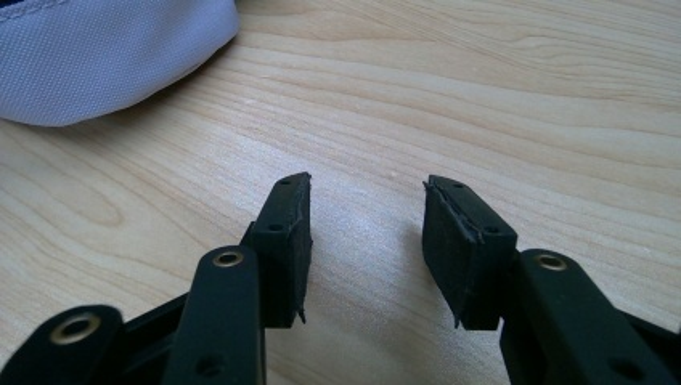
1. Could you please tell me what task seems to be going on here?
Possibly reaching for a fabric item
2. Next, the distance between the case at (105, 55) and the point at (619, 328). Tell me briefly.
About 14.1 centimeters, straight-line.
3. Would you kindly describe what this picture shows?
A black two-fingered gripper is open above a light wood-grain surface, with part of a pale greyish fabric item at the upper left.
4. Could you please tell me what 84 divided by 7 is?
It is 12
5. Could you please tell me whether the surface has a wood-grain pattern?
Yes, the surface has a wood-grain pattern.
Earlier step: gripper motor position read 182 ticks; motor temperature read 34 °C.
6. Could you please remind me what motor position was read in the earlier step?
182 ticks
